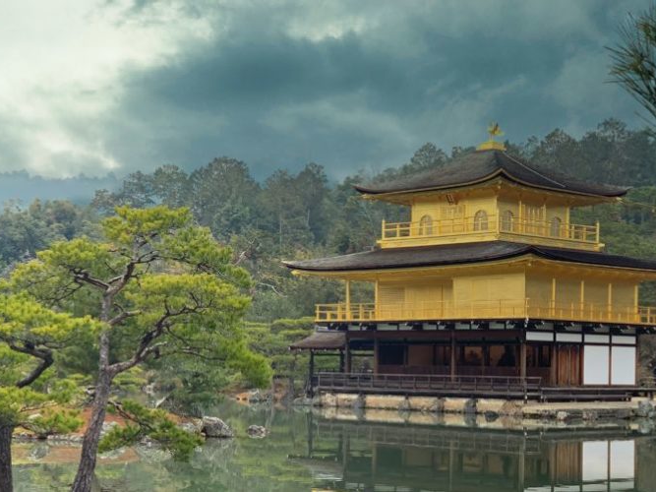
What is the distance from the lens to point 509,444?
27.4m

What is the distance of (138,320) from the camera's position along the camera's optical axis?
18.0 meters

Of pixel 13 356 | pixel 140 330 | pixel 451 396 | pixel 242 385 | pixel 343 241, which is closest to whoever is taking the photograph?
pixel 13 356

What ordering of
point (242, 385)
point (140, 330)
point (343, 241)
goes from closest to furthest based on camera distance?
point (140, 330), point (242, 385), point (343, 241)

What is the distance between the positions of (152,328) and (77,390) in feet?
7.77

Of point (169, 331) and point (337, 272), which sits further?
point (337, 272)

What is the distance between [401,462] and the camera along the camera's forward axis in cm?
2403

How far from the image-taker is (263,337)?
160 feet

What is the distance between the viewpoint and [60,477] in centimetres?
2064

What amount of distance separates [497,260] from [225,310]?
22.1 meters

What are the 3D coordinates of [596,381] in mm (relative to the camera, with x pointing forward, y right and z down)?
(40101, 9631, 4854)

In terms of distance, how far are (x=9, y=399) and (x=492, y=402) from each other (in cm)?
2448

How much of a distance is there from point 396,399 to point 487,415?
4.39 metres

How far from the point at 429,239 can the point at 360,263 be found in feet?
10.7

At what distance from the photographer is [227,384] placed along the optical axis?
31943 millimetres

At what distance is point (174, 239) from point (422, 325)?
25.2m

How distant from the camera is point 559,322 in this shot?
37.9 m

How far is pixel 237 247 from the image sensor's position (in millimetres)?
76448

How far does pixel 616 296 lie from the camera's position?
4233 centimetres

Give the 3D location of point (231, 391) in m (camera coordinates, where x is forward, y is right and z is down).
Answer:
(51.73, -4.40, 6.63)

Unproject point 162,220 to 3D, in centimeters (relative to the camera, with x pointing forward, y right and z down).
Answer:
(1698, -247, -37)

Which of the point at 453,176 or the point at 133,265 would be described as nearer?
the point at 133,265

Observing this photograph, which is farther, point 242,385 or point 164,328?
point 242,385
